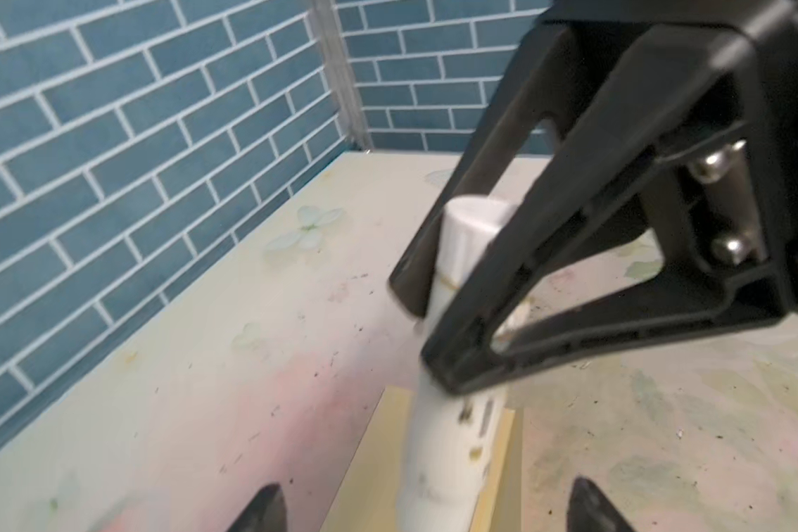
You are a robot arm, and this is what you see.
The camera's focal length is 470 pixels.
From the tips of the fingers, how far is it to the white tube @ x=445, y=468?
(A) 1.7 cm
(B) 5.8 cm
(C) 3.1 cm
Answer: C
